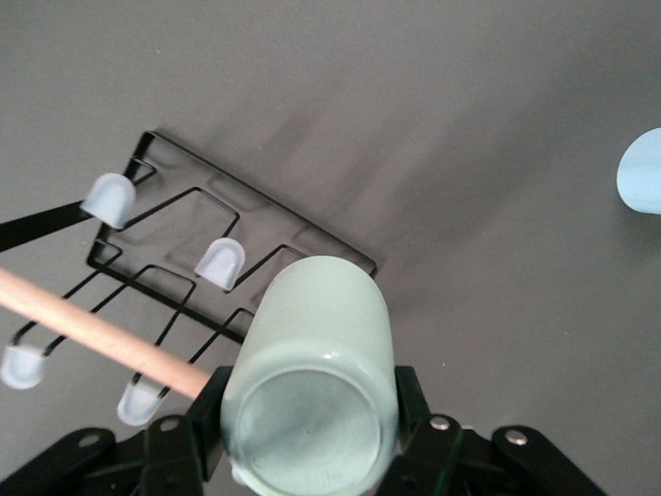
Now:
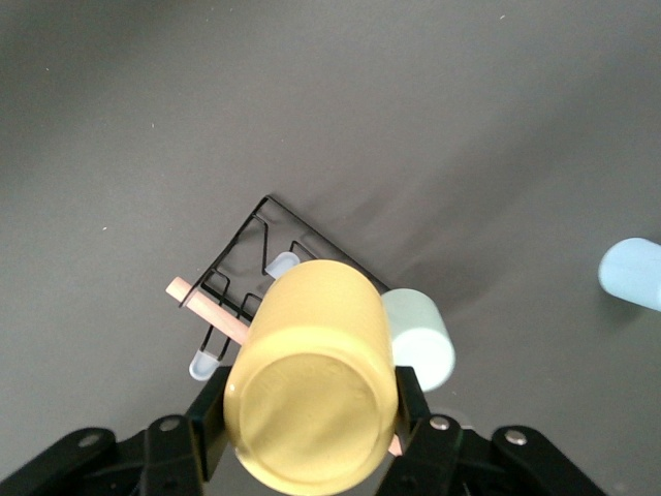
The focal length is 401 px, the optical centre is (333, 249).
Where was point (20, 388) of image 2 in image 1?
out of view
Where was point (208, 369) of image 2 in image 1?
[32, 372]
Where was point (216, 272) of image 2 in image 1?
[106, 244]
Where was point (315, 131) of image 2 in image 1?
[199, 33]
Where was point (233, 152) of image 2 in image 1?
[95, 77]
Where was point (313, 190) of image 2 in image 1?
[212, 116]
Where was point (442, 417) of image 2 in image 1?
on the gripper
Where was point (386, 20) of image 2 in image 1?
out of view
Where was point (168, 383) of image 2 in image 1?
[79, 393]
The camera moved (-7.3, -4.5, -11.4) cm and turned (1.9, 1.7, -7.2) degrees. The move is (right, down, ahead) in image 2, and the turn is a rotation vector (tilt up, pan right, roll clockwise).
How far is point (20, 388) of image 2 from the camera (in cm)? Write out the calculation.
Same point in image 1: out of view, so can't triangulate
Depth ≈ 48.0 cm
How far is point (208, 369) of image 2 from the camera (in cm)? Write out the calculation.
Same point in image 1: (32, 372)
Lens distortion: small
Without the rotation = (32, 372) rotated by (-1.9, -1.7, 7.2) degrees = (-4, 349)
Shift in x = -4 − 208 = -212 px
Pixels from centre = -4 − 333 = -337 px
Depth = (focal length × move right − pixels from centre × move ahead) ÷ shift = (401 × (-7.3) − (-337) × (-11.4)) ÷ (-212) = (-2927.3 − 3841.8) ÷ (-212) = -6769.1 ÷ (-212) = 31.9 cm
